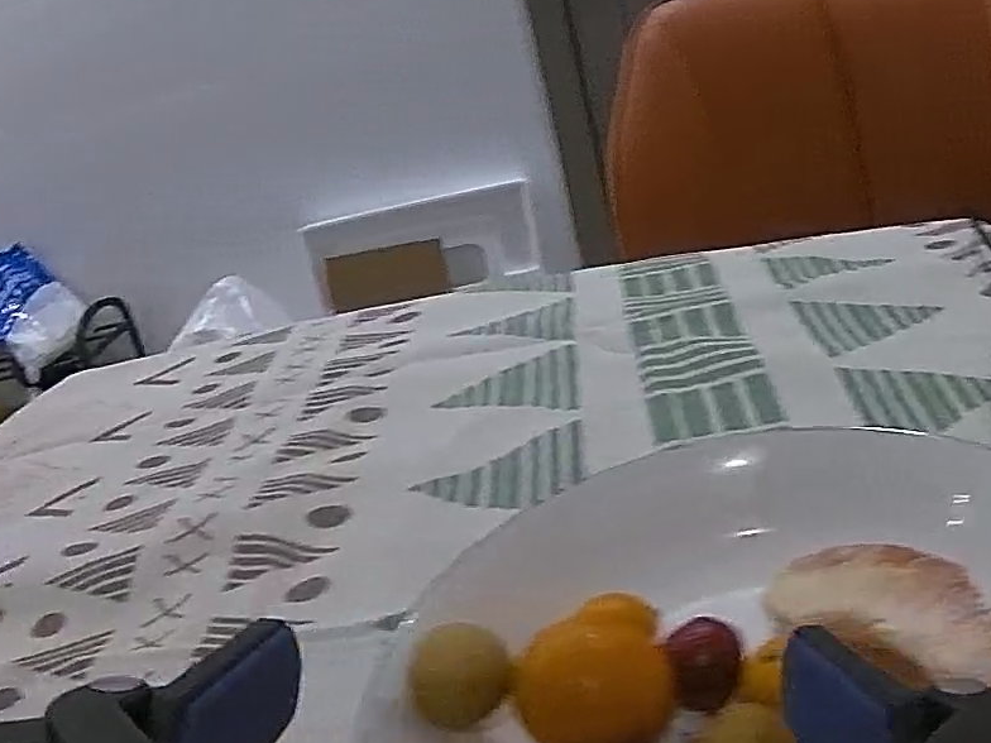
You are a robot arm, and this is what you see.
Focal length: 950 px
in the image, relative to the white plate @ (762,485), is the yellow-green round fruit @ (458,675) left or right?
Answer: left
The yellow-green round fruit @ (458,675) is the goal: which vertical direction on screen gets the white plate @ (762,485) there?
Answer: down
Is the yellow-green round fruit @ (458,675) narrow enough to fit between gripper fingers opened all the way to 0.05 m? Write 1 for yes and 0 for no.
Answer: 1
